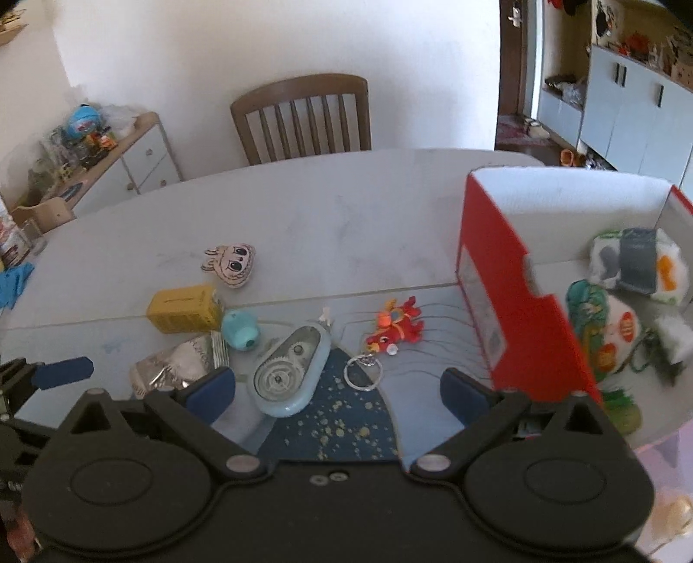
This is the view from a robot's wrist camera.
Prompt: Work out how far the surface at (403, 86) is from the camera's viewpoint.
Response: Around 94.8 centimetres.

Prompt: So how far is the red keychain toy at pixel (396, 328) from the red box at pixel (507, 282)?
Response: Around 9.7 centimetres.

Prompt: How much deeper does the dark blue patterned mat at pixel (338, 416) sit in the image than the red box at pixel (507, 282)?
Response: Around 4.0 centimetres.

Prompt: So how far away from us is the red keychain toy at pixel (396, 328) in this picture?
Response: Around 25.1 centimetres.

Prompt: Quick one: depth of the correction tape at pixel (288, 375)?
Response: Around 23.2 centimetres.

